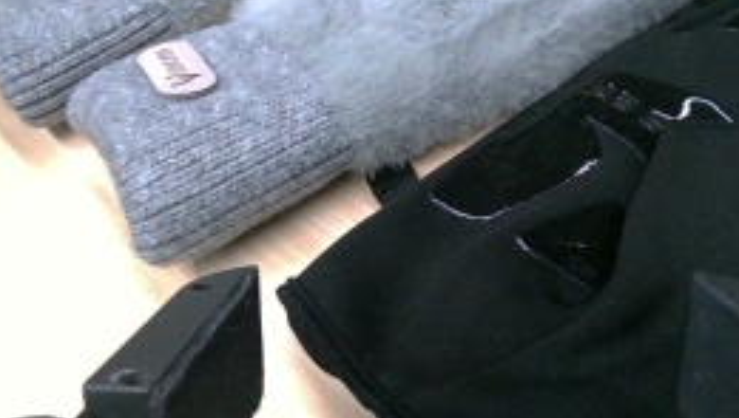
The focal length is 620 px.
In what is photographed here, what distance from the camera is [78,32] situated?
221 millimetres

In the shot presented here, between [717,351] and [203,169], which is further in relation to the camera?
[203,169]

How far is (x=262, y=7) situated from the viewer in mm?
200

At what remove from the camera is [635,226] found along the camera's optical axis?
0.14 meters

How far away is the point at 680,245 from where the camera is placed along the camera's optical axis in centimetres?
12.9

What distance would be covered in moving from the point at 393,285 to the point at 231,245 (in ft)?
0.19

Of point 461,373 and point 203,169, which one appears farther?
point 203,169

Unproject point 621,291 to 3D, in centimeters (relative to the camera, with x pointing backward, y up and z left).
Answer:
(-12.6, -1.7, -5.3)

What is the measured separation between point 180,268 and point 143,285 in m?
0.01

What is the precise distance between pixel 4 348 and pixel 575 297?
0.502 ft

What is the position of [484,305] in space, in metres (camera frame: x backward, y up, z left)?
(-0.134, -0.021, -0.025)

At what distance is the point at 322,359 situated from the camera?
13.8cm

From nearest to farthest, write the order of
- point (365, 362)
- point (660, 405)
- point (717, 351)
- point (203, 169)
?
point (717, 351) < point (660, 405) < point (365, 362) < point (203, 169)

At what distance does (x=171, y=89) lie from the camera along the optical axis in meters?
0.17

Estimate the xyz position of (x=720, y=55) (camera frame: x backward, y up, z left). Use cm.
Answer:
(-16.5, 4.2, -9.5)

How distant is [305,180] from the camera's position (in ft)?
0.55

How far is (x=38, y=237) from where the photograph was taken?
19.8 centimetres

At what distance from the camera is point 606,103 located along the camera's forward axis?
17.0cm

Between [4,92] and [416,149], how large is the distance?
139mm

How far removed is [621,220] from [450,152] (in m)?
0.06

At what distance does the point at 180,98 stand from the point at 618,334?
126mm

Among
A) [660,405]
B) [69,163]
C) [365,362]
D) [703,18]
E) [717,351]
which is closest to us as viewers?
[717,351]

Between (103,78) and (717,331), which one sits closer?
(717,331)
